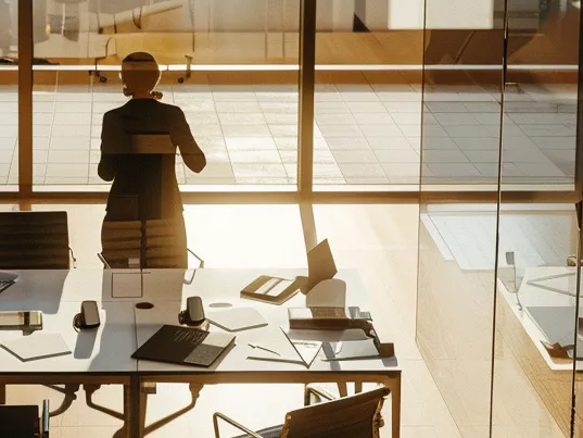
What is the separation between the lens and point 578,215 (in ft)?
16.9

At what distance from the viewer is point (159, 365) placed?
21.0 ft

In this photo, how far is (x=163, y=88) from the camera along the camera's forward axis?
1087 centimetres

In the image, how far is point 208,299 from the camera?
7.27m

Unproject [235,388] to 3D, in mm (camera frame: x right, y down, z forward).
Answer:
(-257, 766, 7665)

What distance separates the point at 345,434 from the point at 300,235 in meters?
4.47

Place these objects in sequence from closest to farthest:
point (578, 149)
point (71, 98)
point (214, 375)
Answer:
point (578, 149), point (214, 375), point (71, 98)

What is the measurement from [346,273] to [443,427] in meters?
0.80

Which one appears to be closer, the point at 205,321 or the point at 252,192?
the point at 205,321

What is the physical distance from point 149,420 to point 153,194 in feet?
3.57

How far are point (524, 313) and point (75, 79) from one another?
5587 mm

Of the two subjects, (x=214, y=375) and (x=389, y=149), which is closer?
(x=214, y=375)

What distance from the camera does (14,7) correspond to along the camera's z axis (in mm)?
10623

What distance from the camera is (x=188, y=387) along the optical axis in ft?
25.0

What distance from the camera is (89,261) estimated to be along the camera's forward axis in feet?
31.1

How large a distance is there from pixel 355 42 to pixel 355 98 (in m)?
0.38

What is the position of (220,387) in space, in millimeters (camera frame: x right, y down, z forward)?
(-322, 764, 7692)

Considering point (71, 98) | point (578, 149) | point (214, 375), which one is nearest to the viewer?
point (578, 149)

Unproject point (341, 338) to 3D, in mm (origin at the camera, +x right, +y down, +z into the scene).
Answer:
(194, 476, 6809)

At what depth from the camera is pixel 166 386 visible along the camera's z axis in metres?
7.66

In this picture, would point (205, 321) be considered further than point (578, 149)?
Yes

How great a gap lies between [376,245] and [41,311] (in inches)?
138

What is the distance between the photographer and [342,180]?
1124cm
